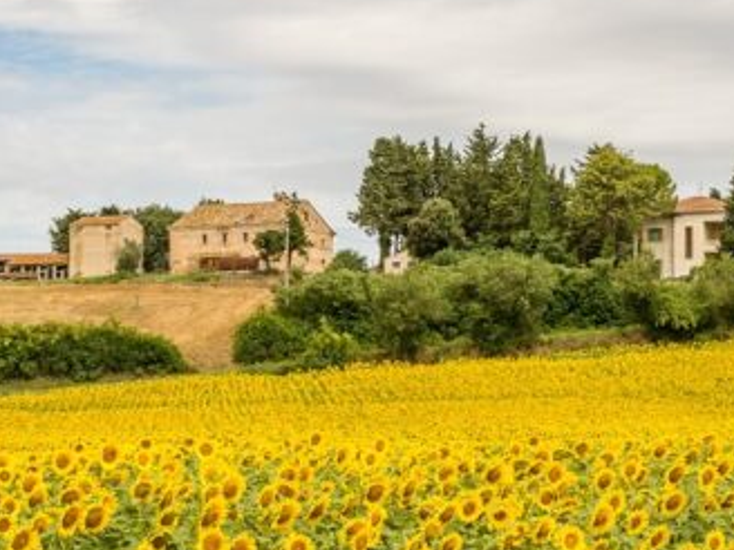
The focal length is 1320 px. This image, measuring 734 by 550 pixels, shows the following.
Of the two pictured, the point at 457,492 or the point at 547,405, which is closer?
the point at 457,492

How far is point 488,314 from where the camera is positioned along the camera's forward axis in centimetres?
5518

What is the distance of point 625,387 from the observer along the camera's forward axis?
38797mm

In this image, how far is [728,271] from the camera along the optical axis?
2213 inches

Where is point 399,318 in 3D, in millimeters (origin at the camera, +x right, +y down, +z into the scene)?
(1242, 1821, 54245)

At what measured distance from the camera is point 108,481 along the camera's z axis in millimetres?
8462

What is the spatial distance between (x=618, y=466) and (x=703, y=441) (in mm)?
3269

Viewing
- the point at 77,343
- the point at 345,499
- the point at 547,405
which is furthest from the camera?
the point at 77,343

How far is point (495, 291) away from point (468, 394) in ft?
55.6

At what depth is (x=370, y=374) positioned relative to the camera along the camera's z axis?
45.6 m

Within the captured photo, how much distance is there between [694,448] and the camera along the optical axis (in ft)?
39.0

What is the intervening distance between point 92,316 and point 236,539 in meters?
74.2

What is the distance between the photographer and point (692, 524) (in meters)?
9.05

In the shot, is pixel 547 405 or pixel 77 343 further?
pixel 77 343

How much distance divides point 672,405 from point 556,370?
34.3 feet

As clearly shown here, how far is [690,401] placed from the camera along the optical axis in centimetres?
3541

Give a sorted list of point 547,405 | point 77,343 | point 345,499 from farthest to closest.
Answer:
point 77,343 > point 547,405 > point 345,499

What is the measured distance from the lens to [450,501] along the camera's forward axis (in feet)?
25.1

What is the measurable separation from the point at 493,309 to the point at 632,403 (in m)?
21.1

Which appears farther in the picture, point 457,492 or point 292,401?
point 292,401

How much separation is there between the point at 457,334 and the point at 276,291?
12484 mm

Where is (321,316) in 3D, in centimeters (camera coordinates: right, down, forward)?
(-222, 198, 6212)

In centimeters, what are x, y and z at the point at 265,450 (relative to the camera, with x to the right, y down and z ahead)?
(-86, 148, 1099)
